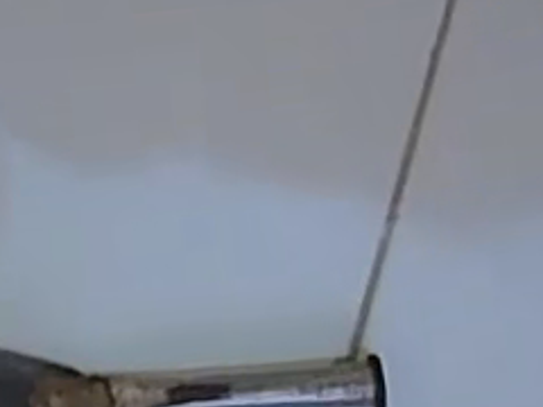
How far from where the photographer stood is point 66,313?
0.401 metres

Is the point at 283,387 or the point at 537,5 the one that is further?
the point at 537,5

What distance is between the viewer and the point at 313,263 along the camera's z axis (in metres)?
0.411

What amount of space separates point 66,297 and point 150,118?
65 millimetres

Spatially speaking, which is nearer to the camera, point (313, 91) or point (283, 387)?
point (283, 387)

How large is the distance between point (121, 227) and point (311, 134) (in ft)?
0.227

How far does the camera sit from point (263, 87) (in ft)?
1.403

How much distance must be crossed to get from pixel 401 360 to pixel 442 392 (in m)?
0.017

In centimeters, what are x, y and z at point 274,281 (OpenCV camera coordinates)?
(0.1, 2.5, 41.0)

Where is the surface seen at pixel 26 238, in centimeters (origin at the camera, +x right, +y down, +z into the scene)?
(-7.8, 1.1, 40.4)

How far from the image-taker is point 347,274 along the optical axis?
411mm

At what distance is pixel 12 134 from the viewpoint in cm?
41.3

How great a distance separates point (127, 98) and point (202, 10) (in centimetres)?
4.0

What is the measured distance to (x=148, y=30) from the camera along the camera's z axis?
429 mm

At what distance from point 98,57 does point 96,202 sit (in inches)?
1.97

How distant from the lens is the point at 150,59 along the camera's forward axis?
426 millimetres

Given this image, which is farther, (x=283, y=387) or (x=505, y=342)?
(x=505, y=342)

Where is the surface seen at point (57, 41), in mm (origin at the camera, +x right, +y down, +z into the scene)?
(-71, -54, 423)

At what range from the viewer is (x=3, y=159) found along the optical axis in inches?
16.17

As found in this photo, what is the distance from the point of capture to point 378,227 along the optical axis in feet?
1.357

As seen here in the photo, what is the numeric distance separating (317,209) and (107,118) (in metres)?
0.074
